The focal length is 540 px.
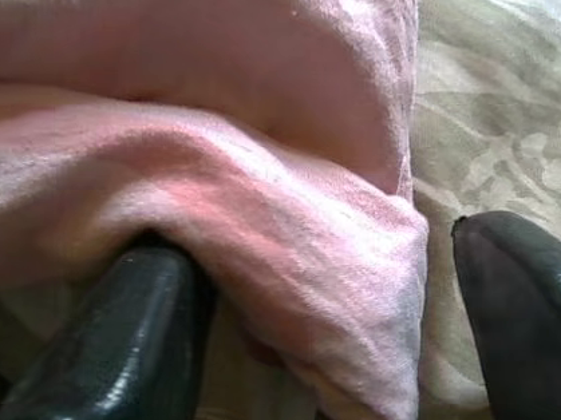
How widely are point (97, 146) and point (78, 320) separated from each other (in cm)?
2.6

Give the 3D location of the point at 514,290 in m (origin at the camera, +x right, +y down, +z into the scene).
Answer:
(0.035, 0.012, 0.078)

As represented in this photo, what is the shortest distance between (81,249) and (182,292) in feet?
0.06

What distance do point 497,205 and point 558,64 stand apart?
53 millimetres

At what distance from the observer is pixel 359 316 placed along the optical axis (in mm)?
79

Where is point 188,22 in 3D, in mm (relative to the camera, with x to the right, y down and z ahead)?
(-14, -29, 82)

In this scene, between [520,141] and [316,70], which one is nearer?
[316,70]

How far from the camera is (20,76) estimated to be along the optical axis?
8.4cm

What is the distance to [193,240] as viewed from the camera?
0.253 feet

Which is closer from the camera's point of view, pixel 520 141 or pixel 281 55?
pixel 281 55

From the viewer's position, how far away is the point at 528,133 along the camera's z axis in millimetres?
144

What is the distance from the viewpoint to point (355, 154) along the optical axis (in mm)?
99

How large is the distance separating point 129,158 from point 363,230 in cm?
4.0

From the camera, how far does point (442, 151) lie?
13.9 centimetres

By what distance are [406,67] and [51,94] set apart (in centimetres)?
6.7

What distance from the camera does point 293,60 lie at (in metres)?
0.09

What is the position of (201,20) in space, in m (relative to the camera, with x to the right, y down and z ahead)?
(-0.012, -0.029, 0.082)

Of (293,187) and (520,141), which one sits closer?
(293,187)

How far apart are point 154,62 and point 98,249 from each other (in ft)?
0.10

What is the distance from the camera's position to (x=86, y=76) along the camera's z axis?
8.4 cm

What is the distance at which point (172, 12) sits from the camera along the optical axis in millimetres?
81
